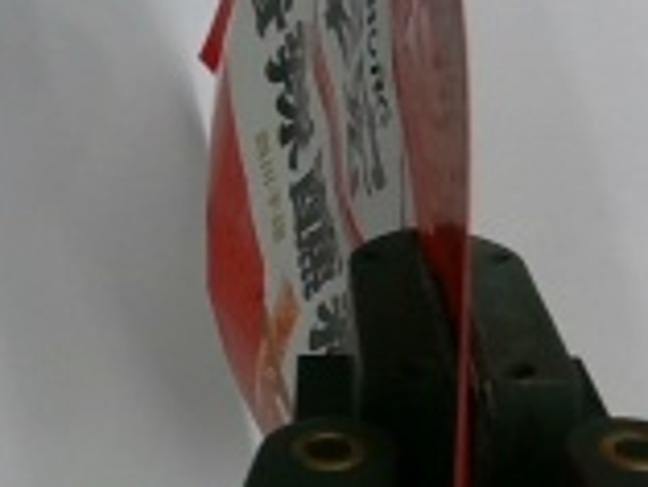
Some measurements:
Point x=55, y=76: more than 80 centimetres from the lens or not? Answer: no
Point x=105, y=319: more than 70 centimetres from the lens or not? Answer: no
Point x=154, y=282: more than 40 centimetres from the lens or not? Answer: no
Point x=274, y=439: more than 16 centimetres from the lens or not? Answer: no
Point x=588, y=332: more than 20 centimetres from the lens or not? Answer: yes
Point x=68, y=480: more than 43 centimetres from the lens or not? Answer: no
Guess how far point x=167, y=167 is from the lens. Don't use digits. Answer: thirty-one centimetres
